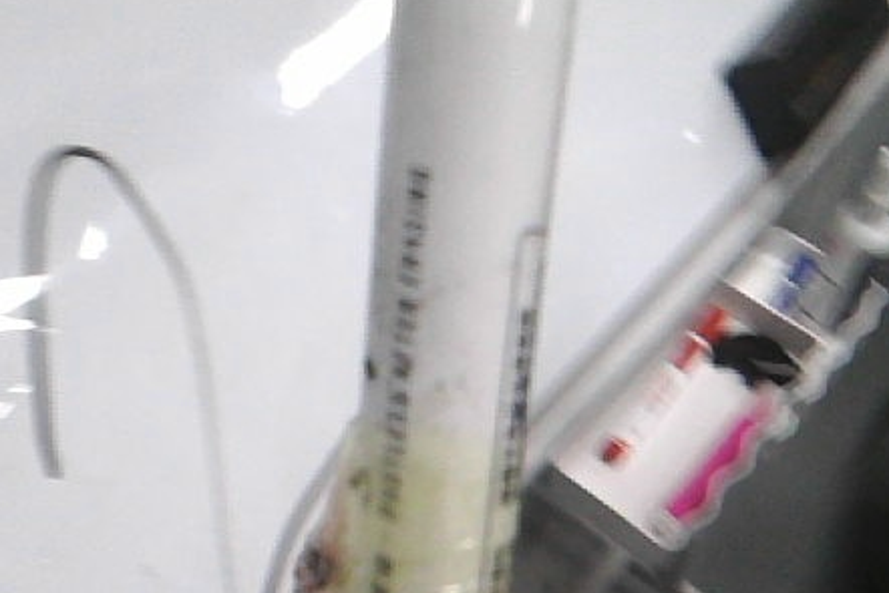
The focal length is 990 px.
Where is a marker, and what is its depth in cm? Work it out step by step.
Position in the image: (405, 571)
Edge pixels: (339, 457), (517, 477)
Apparent size = sqrt((517 - 339)**2 + (477 - 457)**2) = 179 px
Real size ~ 1.6 cm
Depth = focal length * real size / apparent size = 990 * 1.6 / 179 = 8.8 cm
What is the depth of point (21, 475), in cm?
28.9
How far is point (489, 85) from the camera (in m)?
0.074
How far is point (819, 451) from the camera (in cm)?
145.5
